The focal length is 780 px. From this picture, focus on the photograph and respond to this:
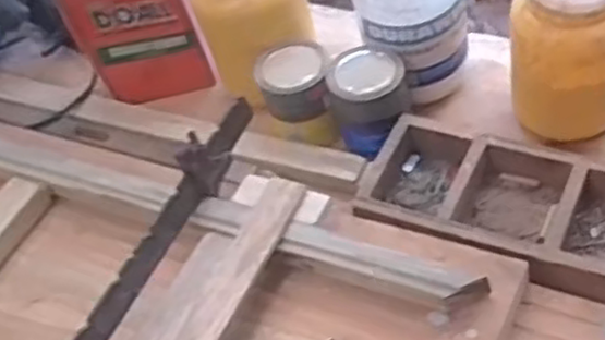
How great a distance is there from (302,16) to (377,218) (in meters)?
0.358

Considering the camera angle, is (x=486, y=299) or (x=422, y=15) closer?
(x=486, y=299)

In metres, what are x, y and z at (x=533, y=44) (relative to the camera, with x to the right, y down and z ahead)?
(0.297, -0.162, 0.995)

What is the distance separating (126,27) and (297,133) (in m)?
0.317

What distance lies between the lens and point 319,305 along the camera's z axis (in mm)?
889

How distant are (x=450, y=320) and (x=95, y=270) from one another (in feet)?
1.471

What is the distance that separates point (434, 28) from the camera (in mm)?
1106

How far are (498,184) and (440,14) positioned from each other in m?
0.248

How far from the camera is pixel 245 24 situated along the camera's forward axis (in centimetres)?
117.4

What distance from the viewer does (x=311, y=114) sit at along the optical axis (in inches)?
45.22

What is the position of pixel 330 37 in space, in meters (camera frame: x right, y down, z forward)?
(0.053, -0.220, 1.361)

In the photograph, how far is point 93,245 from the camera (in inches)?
40.69

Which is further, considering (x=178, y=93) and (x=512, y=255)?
(x=178, y=93)

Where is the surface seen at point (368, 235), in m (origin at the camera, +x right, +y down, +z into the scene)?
(0.081, 0.080, 0.944)

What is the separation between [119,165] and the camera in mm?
1079

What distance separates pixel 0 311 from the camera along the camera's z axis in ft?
3.245

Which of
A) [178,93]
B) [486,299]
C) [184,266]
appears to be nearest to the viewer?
[486,299]

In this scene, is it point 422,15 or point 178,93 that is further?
point 178,93

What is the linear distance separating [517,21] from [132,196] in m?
0.531

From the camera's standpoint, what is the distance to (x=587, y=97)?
989 mm

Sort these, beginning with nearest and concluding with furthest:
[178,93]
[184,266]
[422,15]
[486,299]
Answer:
[486,299] < [184,266] < [422,15] < [178,93]

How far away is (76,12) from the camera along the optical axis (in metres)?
1.261

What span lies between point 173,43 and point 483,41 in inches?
19.62
